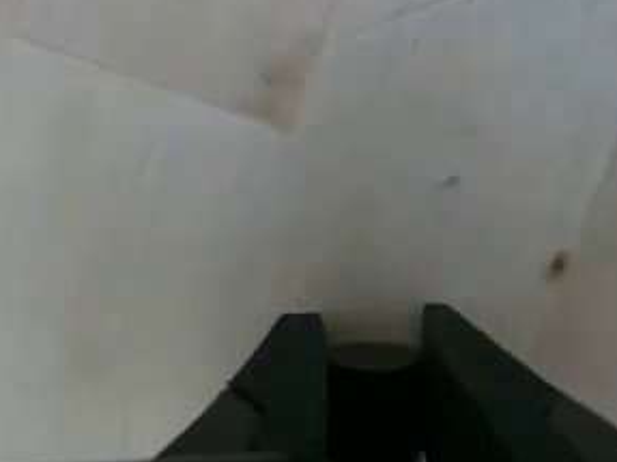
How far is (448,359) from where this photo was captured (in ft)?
0.277

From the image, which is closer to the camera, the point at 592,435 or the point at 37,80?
the point at 592,435

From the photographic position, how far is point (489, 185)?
92 mm

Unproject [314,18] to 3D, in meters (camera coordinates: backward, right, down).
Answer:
(-0.091, 0.001, -0.028)

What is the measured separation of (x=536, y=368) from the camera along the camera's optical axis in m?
0.097

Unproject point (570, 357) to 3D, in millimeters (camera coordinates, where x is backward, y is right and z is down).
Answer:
(-96, 36, 17)

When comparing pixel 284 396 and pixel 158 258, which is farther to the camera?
pixel 158 258

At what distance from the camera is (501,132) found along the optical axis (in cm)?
9.1

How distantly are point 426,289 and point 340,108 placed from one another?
1.08 inches

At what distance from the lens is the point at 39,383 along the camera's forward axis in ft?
0.345

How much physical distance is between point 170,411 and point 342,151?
0.046m

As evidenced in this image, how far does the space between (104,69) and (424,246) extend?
0.164ft

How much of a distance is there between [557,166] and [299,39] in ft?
0.124

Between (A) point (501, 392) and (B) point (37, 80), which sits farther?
(B) point (37, 80)

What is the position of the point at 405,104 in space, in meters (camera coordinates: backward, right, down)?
(-0.092, 0.013, -0.017)

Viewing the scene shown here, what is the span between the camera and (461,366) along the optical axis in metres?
0.082

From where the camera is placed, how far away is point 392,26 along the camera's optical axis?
9.0cm

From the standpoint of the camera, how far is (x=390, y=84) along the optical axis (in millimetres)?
91

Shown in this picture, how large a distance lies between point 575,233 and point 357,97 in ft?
0.112

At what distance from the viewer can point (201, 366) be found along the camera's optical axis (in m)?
0.102
